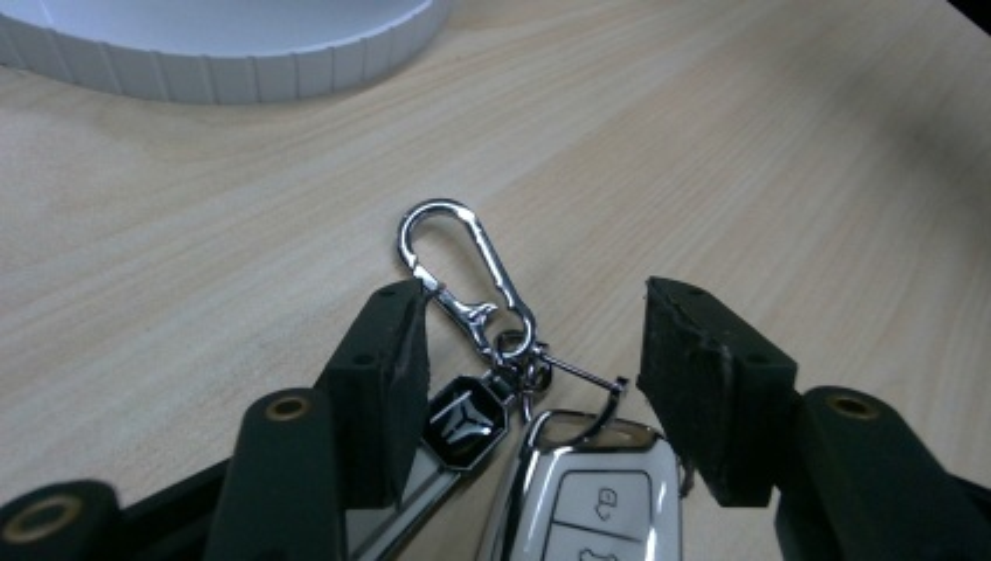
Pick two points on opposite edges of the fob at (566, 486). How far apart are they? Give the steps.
Actual size ~ 3.5 cm
Endpoints: (501, 486), (676, 486)
Size in the image = 676 - 501 = 175 px
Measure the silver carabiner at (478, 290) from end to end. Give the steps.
Actual size ~ 4.5 cm
Endpoints: (417, 208), (526, 354)
Size in the image = sqrt((526 - 417)**2 + (354 - 208)**2) = 182 px
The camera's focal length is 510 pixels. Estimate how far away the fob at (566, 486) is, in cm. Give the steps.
Distance = focal length * actual size / size in the image = 510 * 3.5 / 175 = 10.2 cm
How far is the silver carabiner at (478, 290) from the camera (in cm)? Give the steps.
Distance = focal length * actual size / size in the image = 510 * 4.5 / 182 = 12.6 cm
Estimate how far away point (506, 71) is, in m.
0.164
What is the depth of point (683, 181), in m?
0.167
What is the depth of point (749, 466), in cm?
6.7
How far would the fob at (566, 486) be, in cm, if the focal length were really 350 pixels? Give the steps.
Distance = focal length * actual size / size in the image = 350 * 3.5 / 175 = 7.0 cm
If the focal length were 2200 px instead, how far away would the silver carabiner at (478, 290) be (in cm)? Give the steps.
Distance = focal length * actual size / size in the image = 2200 * 4.5 / 182 = 54.4 cm
